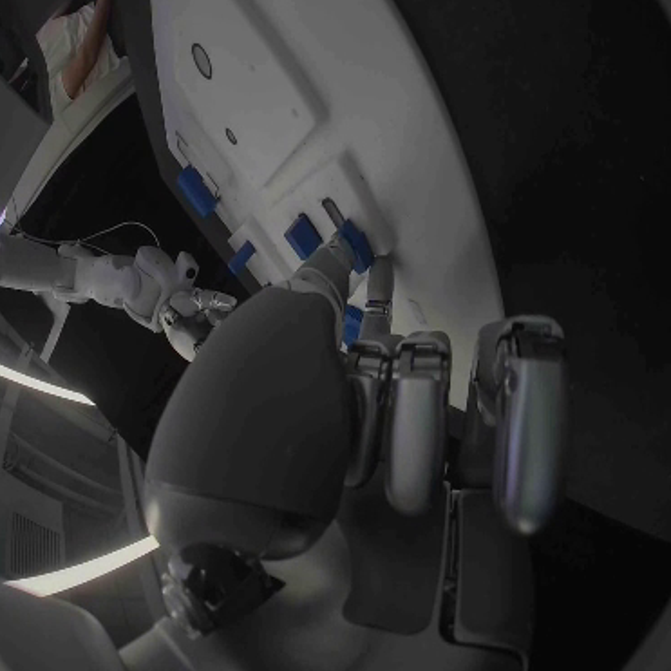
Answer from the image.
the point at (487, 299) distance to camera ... 0.112 meters
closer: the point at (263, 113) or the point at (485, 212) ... The point at (485, 212)
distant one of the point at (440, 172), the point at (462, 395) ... The point at (462, 395)
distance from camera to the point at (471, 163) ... 0.078 meters
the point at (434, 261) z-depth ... 0.122 meters
